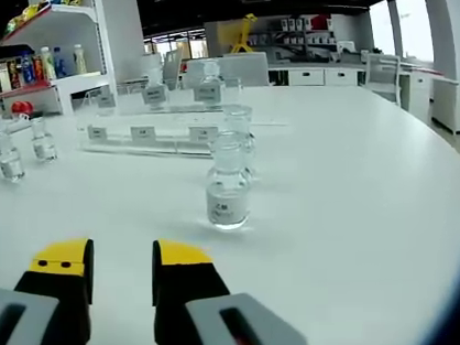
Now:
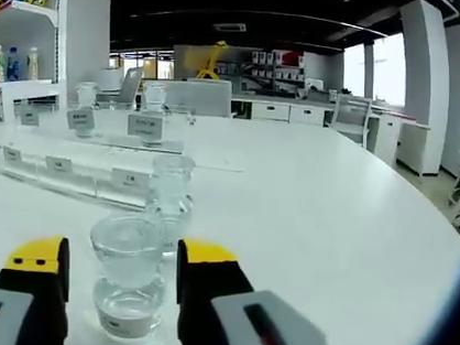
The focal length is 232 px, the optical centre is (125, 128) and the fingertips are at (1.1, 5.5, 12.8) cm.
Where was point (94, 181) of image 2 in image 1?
[174, 142]
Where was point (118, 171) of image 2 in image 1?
[194, 129]
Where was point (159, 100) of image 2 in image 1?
[213, 72]
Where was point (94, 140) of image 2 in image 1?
[166, 110]
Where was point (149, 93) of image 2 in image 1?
[204, 67]
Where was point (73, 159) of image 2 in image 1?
[155, 126]
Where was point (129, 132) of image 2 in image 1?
[195, 99]
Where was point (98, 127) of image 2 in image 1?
[169, 99]
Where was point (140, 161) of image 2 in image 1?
[209, 119]
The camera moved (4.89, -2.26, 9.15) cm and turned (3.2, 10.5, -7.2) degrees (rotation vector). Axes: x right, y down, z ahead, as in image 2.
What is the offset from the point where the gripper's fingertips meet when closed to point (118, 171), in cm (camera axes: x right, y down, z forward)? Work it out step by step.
Match in image 1: (194, 129)
Lens distortion: too large to triangulate
Estimated depth ~ 29.0 cm
Right of the camera = (x - centre x) * depth / focal length = (118 - 125) * 29.0 / 232 = -0.9 cm
Down from the camera = (y - centre y) * depth / focal length = (171 - 128) * 29.0 / 232 = 5.4 cm
From the fingertips = (right, down, depth) - fingertips = (-0.9, 5.4, 29.0) - (1.1, 5.5, 12.8) = (-2.0, -0.1, 16.2) cm
Between the fingers? no
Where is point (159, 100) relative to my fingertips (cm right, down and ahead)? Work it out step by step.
Match in image 1: (213, 72)
Lens distortion: too large to triangulate
Estimated depth ~ 32.0 cm
Right of the camera = (x - centre x) * depth / focal length = (159 - 125) * 32.0 / 232 = 4.7 cm
Down from the camera = (y - centre y) * depth / focal length = (100 - 128) * 32.0 / 232 = -3.9 cm
From the fingertips = (right, down, depth) - fingertips = (4.7, -3.9, 32.0) - (1.1, 5.5, 12.8) = (3.6, -9.4, 19.2) cm
Between the fingers? no
